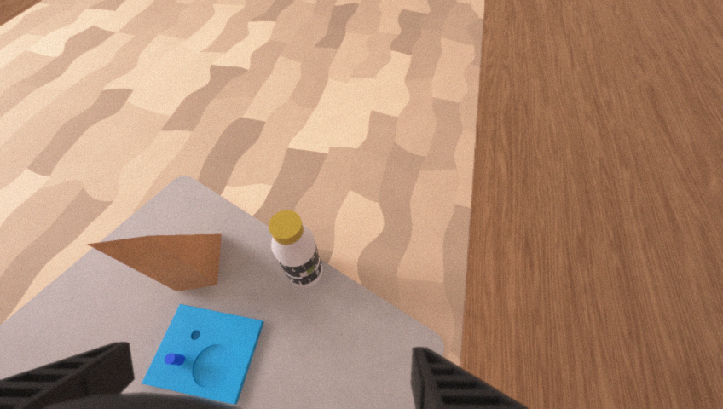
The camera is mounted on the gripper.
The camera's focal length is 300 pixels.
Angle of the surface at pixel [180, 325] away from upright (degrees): 90°
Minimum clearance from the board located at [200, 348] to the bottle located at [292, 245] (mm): 53 mm
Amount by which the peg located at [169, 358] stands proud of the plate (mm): 22 mm
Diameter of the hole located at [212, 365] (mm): 41 mm
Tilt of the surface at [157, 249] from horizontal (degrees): 90°
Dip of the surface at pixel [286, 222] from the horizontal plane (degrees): 0°
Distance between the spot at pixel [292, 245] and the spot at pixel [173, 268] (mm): 139 mm
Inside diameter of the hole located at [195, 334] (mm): 10 mm
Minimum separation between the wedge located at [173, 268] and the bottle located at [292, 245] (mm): 88 mm
